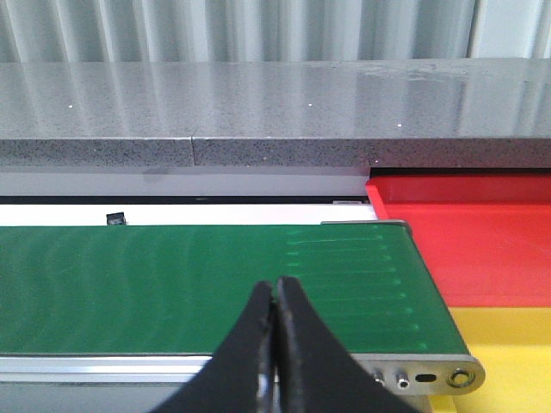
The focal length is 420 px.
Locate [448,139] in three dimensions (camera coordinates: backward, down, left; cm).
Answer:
(-49.7, -6.6, -20.5)

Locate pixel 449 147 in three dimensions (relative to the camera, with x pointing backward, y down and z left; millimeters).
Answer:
(-502, -57, -209)

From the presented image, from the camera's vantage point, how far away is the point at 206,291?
0.981 ft

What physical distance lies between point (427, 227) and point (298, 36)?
23.46 inches

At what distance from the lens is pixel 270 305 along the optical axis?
0.315 ft

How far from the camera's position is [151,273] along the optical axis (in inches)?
12.61

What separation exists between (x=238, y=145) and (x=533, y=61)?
30.13 inches

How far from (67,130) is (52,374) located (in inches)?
14.87

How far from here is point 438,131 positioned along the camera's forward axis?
0.515 metres

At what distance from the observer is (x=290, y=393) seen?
7.2 cm

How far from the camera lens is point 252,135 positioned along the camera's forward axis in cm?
52.2

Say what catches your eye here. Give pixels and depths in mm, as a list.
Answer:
- red tray (482, 242): 464 mm

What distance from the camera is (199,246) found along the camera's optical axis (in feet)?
1.150

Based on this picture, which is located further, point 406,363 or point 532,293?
point 532,293

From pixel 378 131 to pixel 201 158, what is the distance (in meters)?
0.221

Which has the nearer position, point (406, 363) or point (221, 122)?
point (406, 363)

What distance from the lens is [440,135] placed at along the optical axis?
0.503 m
